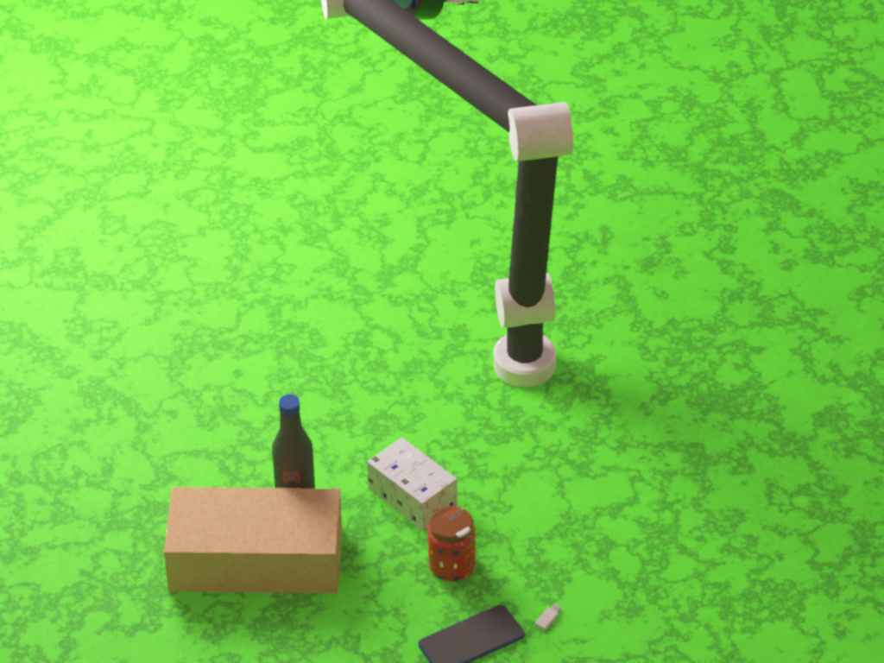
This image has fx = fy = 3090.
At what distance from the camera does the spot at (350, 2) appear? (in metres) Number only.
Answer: 4.62
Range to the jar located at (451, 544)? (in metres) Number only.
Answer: 4.42
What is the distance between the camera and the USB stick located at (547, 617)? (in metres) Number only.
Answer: 4.41
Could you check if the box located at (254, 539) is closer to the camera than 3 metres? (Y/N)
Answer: N.
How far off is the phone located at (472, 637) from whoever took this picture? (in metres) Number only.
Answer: 4.39
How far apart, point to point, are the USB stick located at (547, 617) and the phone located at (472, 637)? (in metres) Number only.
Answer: 0.11
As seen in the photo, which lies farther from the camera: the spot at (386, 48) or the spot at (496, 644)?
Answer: spot at (386, 48)
